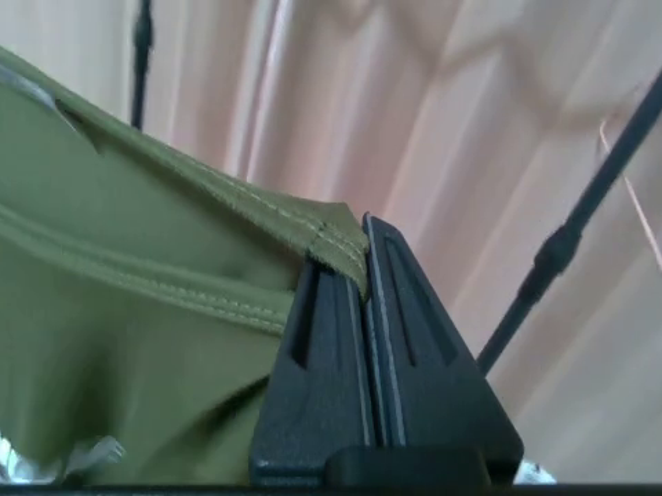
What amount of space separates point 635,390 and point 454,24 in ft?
2.167

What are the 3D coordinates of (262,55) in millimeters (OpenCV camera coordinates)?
(-123, -349, 804)

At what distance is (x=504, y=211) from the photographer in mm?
711

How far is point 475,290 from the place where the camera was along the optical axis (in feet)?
2.616

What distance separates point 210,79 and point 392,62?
34.1 cm

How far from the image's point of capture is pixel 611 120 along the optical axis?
1.941 feet

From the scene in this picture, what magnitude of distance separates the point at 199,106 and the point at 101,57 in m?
0.264

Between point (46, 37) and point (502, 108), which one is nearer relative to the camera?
point (502, 108)

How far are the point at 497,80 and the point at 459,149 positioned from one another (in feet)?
0.372

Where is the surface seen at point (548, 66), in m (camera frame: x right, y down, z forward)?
(0.290, -0.242, 0.593)

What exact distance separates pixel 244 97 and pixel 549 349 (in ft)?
2.372

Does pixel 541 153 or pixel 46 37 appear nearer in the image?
pixel 541 153

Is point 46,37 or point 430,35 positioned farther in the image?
point 46,37

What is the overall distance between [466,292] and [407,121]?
323mm

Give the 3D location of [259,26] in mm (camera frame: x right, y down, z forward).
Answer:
(-125, -391, 783)

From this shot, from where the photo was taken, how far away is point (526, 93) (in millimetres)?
623

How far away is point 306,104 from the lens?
777 millimetres

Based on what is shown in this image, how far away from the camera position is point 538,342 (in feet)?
2.575

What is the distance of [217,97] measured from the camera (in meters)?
0.831

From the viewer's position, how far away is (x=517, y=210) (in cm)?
70.0

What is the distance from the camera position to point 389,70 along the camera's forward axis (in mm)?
673
